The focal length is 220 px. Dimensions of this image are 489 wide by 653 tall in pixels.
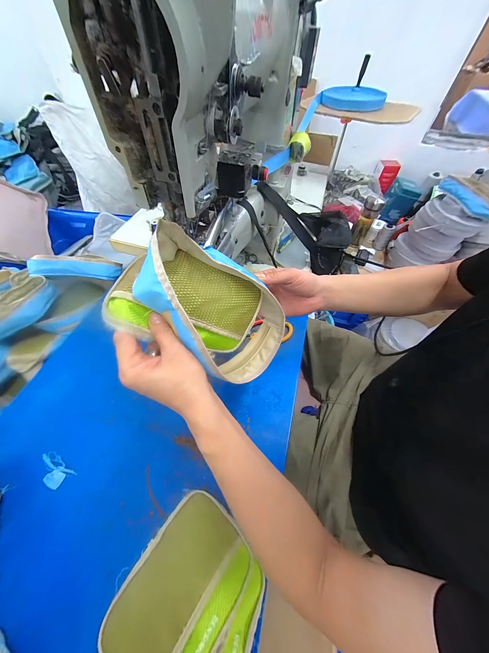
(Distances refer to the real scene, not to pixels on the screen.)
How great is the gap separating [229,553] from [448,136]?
67.42 inches

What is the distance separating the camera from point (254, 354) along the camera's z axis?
0.350m

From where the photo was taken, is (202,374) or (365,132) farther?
(365,132)

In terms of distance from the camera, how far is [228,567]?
11.17 inches

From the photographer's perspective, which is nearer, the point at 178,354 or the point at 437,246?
the point at 178,354

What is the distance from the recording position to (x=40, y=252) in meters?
0.956

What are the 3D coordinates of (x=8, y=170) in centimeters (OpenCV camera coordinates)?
(-118.6, -78.4, 110.0)

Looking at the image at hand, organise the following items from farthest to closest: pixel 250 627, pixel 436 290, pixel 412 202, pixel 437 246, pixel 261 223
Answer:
pixel 412 202 → pixel 437 246 → pixel 261 223 → pixel 436 290 → pixel 250 627

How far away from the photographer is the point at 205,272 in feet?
0.989

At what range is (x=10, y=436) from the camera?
41.2cm

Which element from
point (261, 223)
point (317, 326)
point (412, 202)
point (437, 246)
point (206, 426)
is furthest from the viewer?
point (412, 202)

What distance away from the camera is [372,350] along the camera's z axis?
1.784 ft

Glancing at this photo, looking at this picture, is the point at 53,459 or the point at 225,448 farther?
the point at 53,459

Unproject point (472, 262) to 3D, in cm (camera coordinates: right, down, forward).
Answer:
(34.6, -9.7, 33.2)

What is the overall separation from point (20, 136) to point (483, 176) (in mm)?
2124

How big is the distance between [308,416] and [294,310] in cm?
29.7

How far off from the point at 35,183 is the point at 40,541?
160.1 centimetres

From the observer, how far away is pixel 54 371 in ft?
1.619

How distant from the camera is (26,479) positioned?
38.0 cm

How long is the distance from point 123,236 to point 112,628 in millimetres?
721

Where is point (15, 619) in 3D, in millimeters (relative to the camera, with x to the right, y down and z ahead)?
(-303, 386, 289)

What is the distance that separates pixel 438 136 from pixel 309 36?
3.619 ft

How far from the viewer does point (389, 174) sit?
1063 mm
